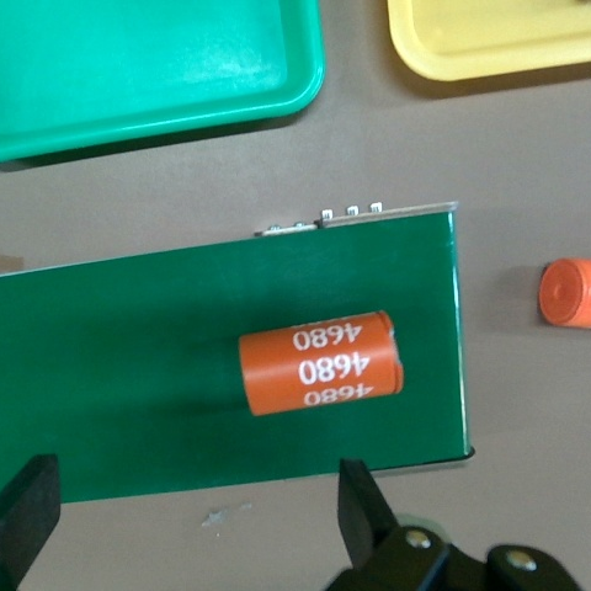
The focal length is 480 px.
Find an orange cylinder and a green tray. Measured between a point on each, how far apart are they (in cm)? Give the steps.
Orange cylinder: at (342, 360), depth ≈ 24.5 cm
Green tray: at (36, 76), depth ≈ 32.9 cm
Gap across the image ≈ 26.9 cm
Depth gap = 32.9 - 24.5 = 8.4 cm
Straight-line distance = sqrt(gap across the image^2 + depth gap^2) = sqrt(26.9^2 + 8.4^2) = 28.2 cm
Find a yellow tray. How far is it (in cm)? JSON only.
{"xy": [448, 40], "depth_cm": 31.5}
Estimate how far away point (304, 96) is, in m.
0.303
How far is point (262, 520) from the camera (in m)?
0.377
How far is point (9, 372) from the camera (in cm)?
28.9
